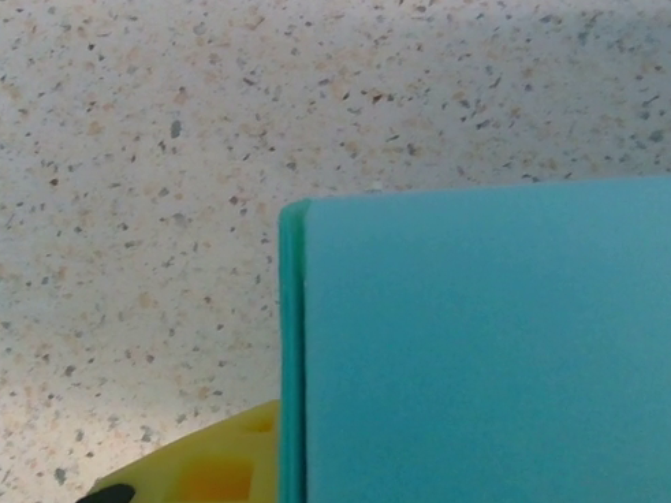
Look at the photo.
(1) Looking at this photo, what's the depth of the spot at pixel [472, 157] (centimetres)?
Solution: Approximately 15.4 centimetres.
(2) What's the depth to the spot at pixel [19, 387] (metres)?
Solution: Approximately 0.152 metres.
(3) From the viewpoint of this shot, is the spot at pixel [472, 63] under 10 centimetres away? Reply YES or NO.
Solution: NO
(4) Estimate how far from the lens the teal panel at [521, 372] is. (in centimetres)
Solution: Depth: 5.3 centimetres.
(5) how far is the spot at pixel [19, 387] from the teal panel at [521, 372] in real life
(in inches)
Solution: Estimated: 5.9 inches.
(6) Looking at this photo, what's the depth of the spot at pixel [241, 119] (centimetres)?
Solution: Estimated at 16.0 centimetres.
